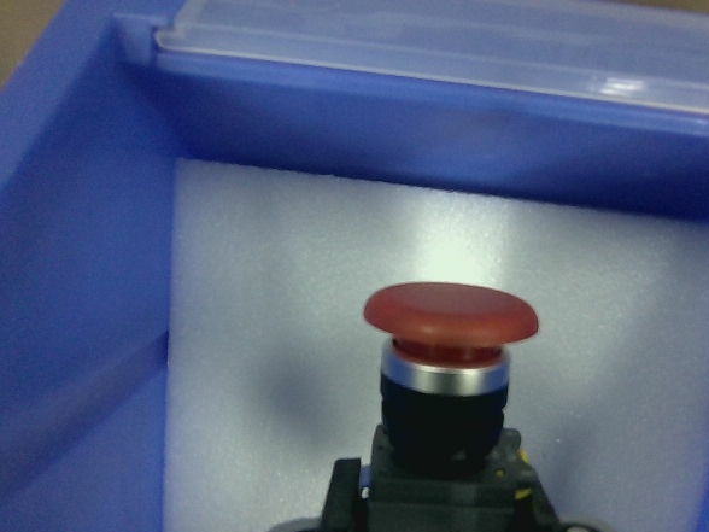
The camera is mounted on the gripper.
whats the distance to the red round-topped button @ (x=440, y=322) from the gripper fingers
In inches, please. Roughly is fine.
Around 2 inches.
